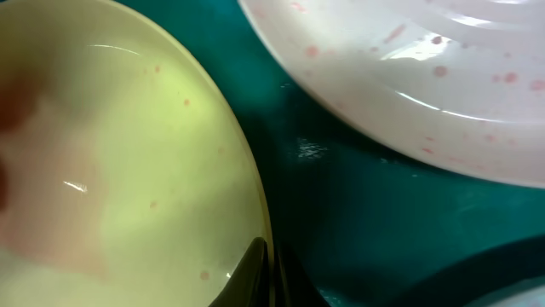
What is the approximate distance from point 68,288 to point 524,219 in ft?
0.588

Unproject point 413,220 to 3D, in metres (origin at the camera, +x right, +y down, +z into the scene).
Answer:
(0.049, 0.023, 0.094)

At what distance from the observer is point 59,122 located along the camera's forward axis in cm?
12.4

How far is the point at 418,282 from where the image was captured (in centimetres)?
9.3

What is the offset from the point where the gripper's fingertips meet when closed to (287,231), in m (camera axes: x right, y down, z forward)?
(0.007, -0.005, 0.009)

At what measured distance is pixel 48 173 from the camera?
4.99 inches

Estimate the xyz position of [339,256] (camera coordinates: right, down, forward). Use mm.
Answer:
(25, 38, 100)

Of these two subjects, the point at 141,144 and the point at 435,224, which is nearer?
the point at 435,224

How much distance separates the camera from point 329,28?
3.70 inches

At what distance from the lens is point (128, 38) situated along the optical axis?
4.28 inches

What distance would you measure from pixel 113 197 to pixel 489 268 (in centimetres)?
14.0

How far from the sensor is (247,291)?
0.060 meters

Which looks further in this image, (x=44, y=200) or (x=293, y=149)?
(x=44, y=200)

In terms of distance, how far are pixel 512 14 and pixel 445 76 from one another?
0.025 m

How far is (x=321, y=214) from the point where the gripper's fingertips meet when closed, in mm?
23

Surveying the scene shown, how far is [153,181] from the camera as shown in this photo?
0.110 meters

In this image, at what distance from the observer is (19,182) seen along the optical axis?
0.432 ft

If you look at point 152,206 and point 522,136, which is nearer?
point 522,136

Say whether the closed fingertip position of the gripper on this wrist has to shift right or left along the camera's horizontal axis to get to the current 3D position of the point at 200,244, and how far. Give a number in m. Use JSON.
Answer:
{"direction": "left", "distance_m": 0.026}

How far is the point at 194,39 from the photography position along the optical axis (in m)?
0.112

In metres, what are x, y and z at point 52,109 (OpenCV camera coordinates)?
(-0.099, -0.019, 0.125)

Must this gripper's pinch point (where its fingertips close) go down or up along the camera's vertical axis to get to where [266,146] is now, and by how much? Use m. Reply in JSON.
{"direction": "up", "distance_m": 0.037}

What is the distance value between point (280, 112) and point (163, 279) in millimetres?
81

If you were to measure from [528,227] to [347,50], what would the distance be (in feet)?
0.260

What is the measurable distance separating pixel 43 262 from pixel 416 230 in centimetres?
16.2
